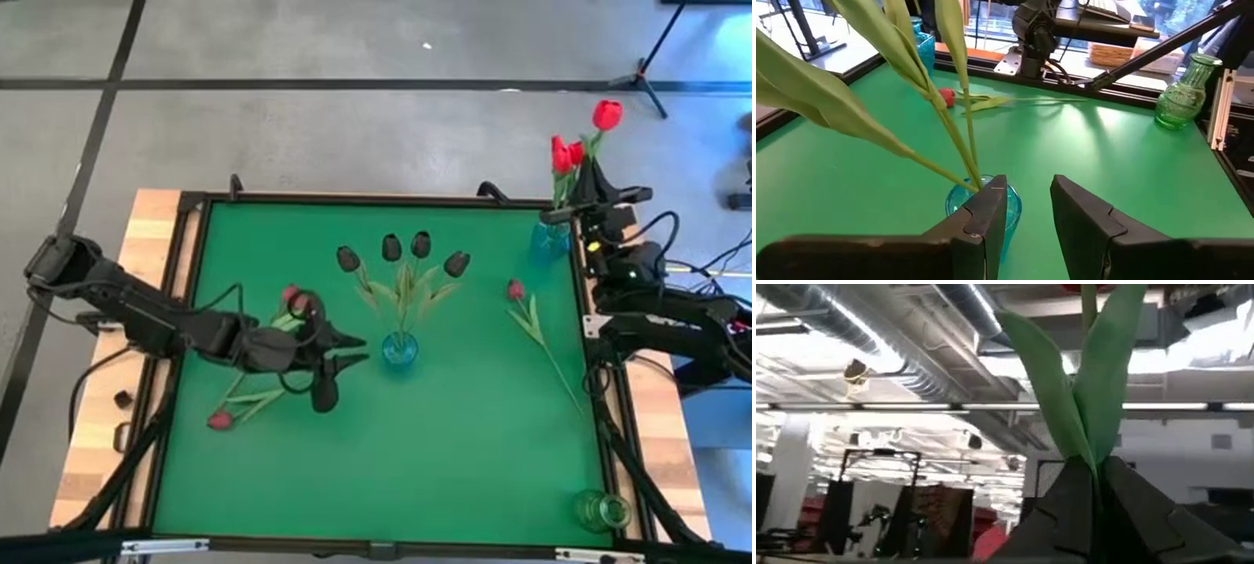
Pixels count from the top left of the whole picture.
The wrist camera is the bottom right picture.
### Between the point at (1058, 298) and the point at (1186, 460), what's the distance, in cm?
251.6 cm

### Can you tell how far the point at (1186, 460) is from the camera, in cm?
440.2 cm

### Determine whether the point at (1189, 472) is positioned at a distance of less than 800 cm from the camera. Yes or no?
Yes

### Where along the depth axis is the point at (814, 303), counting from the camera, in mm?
2975 mm

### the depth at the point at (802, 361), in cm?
455.9 cm

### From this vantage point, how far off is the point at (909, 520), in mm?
3598 mm

